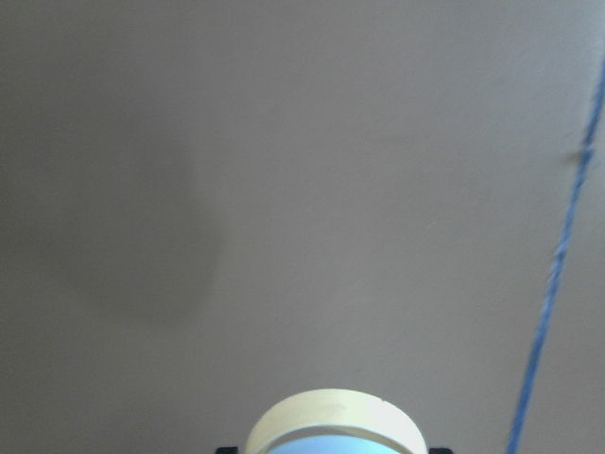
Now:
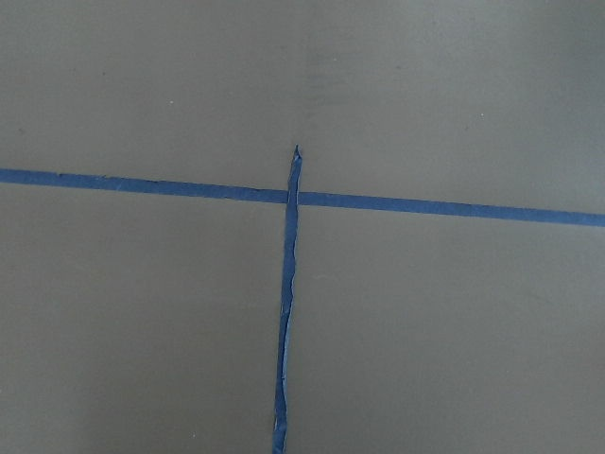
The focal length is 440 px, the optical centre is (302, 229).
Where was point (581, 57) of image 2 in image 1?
out of view
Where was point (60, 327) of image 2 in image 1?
out of view
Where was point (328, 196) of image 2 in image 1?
out of view
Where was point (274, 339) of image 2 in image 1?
out of view
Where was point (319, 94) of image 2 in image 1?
out of view
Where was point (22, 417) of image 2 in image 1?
out of view
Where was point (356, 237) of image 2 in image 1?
out of view
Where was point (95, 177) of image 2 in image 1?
out of view
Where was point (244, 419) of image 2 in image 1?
out of view
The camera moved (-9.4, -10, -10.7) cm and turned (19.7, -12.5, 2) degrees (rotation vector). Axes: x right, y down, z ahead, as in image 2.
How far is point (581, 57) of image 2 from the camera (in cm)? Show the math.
Same point in image 1: out of view, so can't triangulate
Depth by eye: about 36.7 cm
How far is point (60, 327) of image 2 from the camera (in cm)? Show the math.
Same point in image 1: out of view, so can't triangulate
Depth by eye: about 30.4 cm
